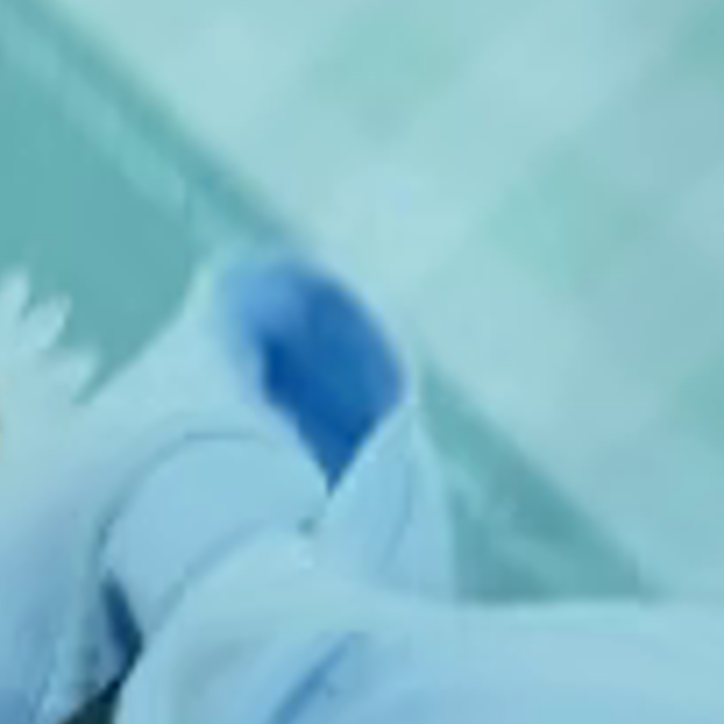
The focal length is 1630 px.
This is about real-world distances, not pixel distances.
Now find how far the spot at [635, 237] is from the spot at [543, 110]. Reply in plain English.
They're about 49 mm apart.
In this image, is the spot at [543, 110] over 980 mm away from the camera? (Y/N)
N
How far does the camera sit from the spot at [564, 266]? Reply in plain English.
It's about 471 mm away.
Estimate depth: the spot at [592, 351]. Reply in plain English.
The spot at [592, 351] sits about 463 mm away.
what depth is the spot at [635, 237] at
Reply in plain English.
Approximately 467 mm.
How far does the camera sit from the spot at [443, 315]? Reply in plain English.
Roughly 480 mm.
